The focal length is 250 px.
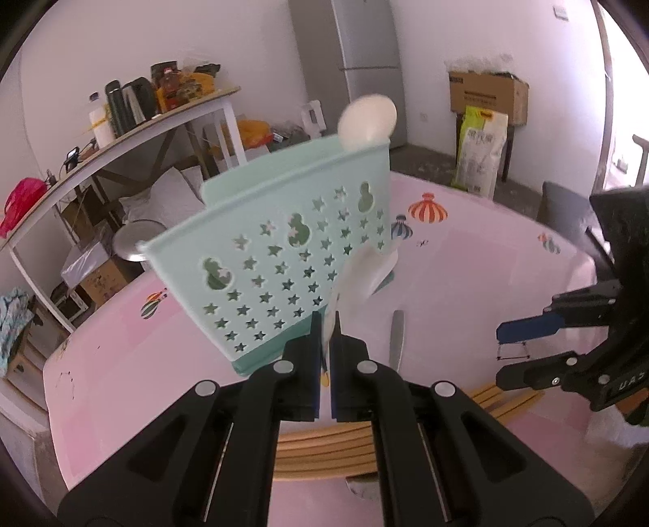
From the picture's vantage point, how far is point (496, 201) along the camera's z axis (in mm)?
1207

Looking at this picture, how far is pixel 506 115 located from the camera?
0.900 metres

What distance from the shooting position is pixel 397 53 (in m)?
1.475

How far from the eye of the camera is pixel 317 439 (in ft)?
0.467

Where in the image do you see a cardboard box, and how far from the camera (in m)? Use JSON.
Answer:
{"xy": [487, 93], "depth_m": 0.969}

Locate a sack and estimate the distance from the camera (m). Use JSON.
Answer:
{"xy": [479, 149], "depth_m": 1.082}

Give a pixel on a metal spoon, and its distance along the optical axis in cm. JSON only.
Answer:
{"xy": [397, 336], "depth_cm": 20.1}

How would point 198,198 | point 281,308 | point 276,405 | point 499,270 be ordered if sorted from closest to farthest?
point 276,405, point 281,308, point 499,270, point 198,198

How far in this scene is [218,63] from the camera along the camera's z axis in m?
1.350

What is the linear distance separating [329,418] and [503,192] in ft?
5.535

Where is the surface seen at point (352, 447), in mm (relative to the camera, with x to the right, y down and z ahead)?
(18, 129, 133)

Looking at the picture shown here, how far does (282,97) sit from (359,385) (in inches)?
89.03

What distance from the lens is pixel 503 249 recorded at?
256 millimetres

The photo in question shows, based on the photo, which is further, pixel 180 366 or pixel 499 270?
pixel 499 270

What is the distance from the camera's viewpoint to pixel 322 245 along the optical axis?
18.0cm

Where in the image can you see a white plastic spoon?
(361,272)

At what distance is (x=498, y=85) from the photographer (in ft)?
2.866

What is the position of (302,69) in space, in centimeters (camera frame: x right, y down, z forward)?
(-20.6, -163.0, 171.1)

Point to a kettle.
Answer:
(133, 105)

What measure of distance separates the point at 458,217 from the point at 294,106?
6.840ft

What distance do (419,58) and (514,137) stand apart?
98.4 cm

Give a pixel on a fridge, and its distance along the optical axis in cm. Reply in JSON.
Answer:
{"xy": [361, 61], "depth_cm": 137.1}

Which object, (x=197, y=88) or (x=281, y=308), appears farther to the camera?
(x=197, y=88)
